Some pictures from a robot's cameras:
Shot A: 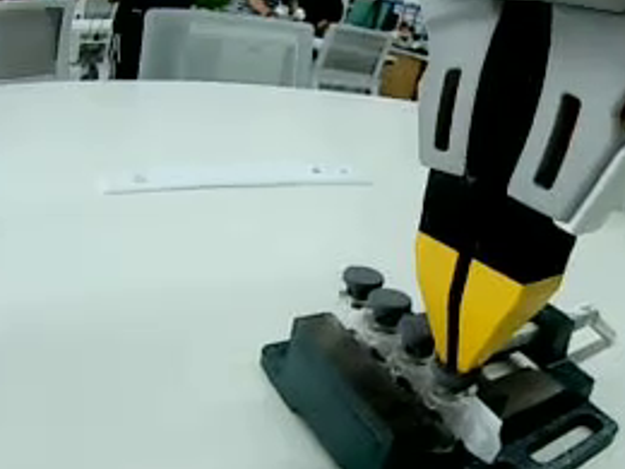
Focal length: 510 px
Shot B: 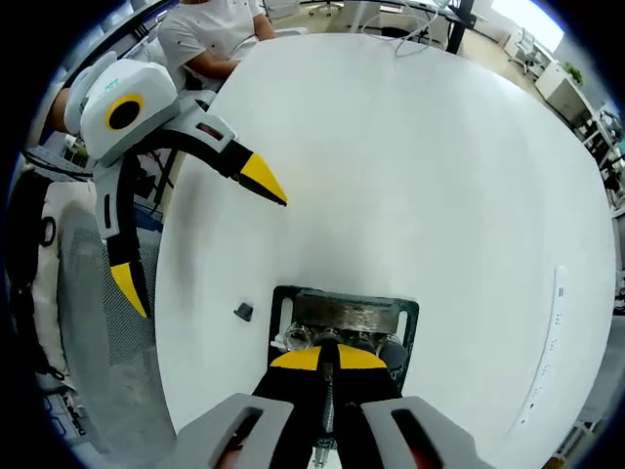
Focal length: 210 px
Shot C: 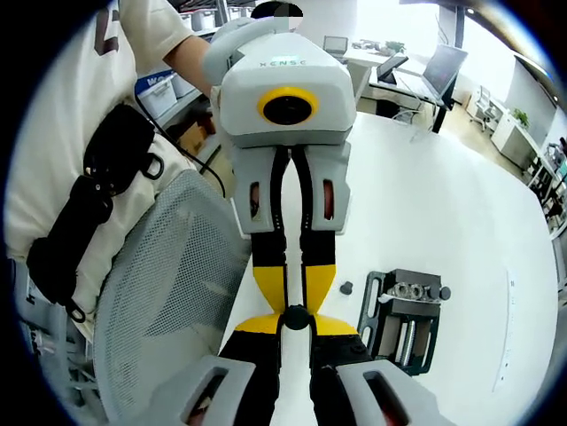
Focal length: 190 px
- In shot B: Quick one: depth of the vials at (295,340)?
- 5.4 in
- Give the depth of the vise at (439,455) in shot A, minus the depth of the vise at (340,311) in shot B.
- 1.6 in
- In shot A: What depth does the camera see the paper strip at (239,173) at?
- 21.2 in
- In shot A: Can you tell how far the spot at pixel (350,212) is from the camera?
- 19.3 in
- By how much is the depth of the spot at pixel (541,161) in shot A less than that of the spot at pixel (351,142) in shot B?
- 3.3 in
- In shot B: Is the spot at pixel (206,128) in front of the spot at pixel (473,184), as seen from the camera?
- yep
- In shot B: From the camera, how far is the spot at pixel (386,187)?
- 7.8 in
